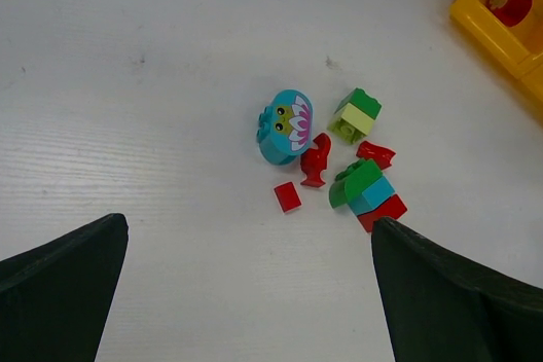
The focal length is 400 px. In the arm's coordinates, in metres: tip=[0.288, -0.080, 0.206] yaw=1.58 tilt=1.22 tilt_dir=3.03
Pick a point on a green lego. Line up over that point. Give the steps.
Green lego: pixel (358, 177)
Where the gripper would land: (178, 269)
Gap right in the image ≈ 0.148 m
Gap up in the image ≈ 0.083 m
Image right, in the arm's axes = (cos(yaw), sin(yaw)) = (cos(1.58), sin(1.58)) = (-0.009, 1.000)
Image up, in the arm's axes = (-sin(yaw), cos(yaw)) = (-1.000, -0.009)
Move = gap right × image right + gap up × image up = 0.148 × (-0.009, 1.000) + 0.083 × (-1.000, -0.009) = (-0.084, 0.147) m
New position = tip + move = (0.288, -0.080) + (-0.084, 0.147) = (0.204, 0.067) m
Distance to move = √((-0.084)² + 0.147²) = 0.169 m
Lined up before moving (within 0.02 m)? 0.169 ≥ 0.02, so no
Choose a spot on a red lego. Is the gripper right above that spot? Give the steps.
Red lego: pixel (314, 158)
Where the gripper would land: (178, 269)
Gap right in the image ≈ 0.112 m
Gap up in the image ≈ 0.100 m
Image right, in the arm's axes = (cos(yaw), sin(yaw)) = (cos(1.58), sin(1.58)) = (-0.009, 1.000)
Image up, in the arm's axes = (-sin(yaw), cos(yaw)) = (-1.000, -0.009)
Move = gap right × image right + gap up × image up = 0.112 × (-0.009, 1.000) + 0.100 × (-1.000, -0.009) = (-0.101, 0.111) m
New position = tip + move = (0.288, -0.080) + (-0.101, 0.111) = (0.187, 0.031) m
Distance to move = √((-0.101)² + 0.111²) = 0.150 m
Lined up (within 0.02 m)? 0.150 ≥ 0.02, so no
